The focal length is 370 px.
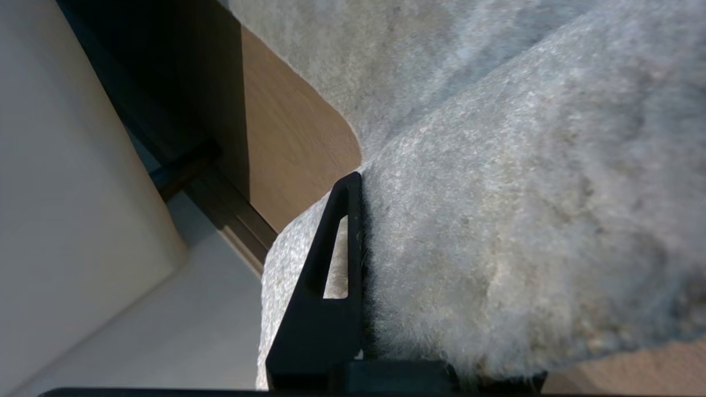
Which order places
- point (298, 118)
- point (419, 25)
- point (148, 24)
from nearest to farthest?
point (419, 25) < point (298, 118) < point (148, 24)

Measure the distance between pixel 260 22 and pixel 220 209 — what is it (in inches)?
17.24

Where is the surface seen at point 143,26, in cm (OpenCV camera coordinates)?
(-29.4, -24.1, 51.5)

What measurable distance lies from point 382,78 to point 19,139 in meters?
0.265

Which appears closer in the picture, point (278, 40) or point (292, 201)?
point (278, 40)

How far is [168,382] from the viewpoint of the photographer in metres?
0.543

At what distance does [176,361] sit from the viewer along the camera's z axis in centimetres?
56.3

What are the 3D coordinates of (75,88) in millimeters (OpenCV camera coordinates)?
(-207, -82, 275)

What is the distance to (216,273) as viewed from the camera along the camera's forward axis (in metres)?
0.635

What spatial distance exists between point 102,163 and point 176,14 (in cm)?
21.4

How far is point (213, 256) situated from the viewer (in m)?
0.647

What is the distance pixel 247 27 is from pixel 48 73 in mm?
154

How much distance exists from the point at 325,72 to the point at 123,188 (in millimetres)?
255

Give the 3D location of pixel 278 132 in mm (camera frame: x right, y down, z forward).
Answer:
(-89, -79, 441)

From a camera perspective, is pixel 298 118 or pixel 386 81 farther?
pixel 298 118

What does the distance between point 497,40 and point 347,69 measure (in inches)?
4.29

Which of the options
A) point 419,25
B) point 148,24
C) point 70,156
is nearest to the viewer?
point 419,25

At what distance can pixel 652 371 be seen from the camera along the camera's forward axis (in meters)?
0.232

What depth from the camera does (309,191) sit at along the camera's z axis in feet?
1.549

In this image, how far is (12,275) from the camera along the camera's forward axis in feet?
1.157

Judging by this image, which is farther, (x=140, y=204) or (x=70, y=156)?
(x=140, y=204)

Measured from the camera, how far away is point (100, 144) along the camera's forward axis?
1.062 feet

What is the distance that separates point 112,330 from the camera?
56.5 centimetres
